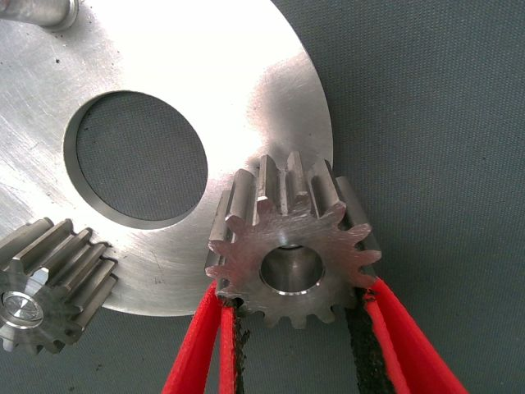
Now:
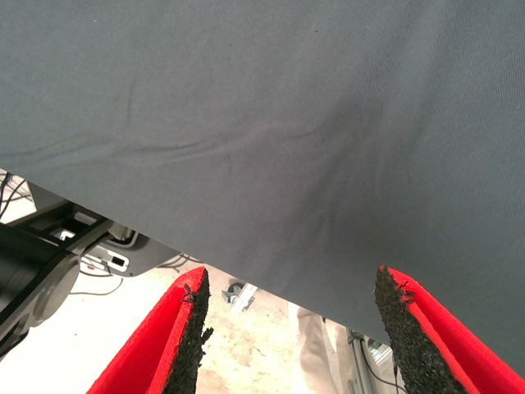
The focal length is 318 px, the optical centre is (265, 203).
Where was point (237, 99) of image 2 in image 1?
out of view
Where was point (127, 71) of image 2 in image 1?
out of view
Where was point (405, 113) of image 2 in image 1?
out of view
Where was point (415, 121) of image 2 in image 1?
out of view
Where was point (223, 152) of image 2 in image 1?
out of view
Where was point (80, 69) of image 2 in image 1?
out of view
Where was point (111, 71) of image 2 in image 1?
out of view
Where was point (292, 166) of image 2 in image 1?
out of view
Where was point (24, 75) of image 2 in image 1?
out of view
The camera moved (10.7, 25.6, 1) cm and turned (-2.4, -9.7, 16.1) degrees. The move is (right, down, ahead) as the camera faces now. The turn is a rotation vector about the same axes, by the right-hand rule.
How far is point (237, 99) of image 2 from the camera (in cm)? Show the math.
In image 1: out of view, so can't triangulate
Depth by eye ≈ 20.7 cm
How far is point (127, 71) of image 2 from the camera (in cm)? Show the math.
In image 1: out of view, so can't triangulate
Depth by eye ≈ 20.1 cm
